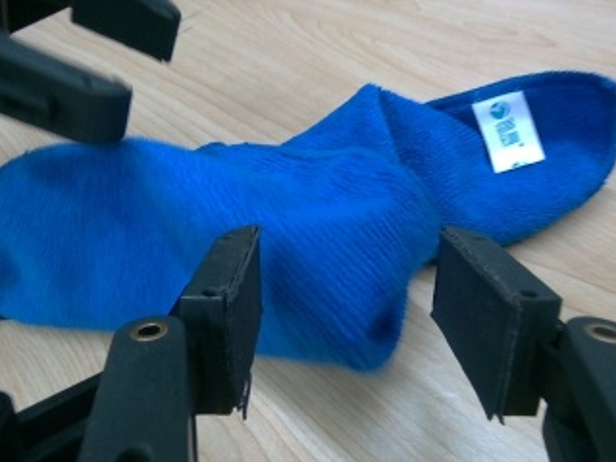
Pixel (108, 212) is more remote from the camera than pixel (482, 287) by 76 millimeters.
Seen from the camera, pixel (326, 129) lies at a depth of 184 millimeters.
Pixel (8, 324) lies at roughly 185 millimeters from the camera.
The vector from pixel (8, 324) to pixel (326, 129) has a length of 165 millimeters.
